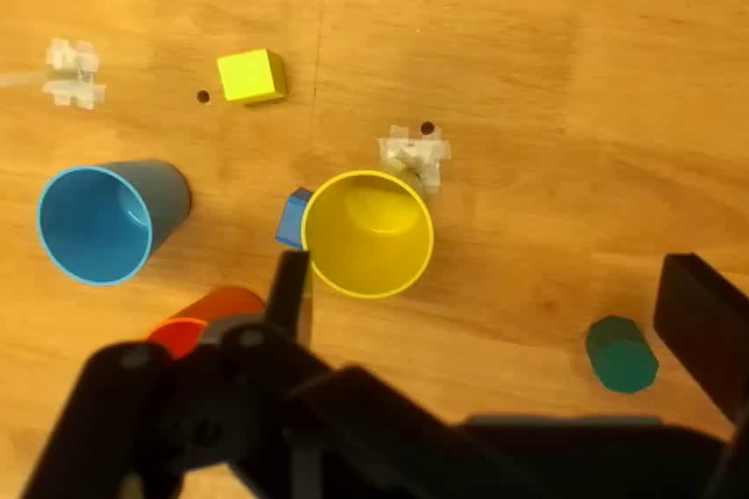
How wide is the yellow block, so I know how far to open the claw, in centimeters?
Answer: 4.3
Now find how far the yellow block at x=249, y=77 is from the tabletop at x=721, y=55. (in centimeters)
Answer: 29.3
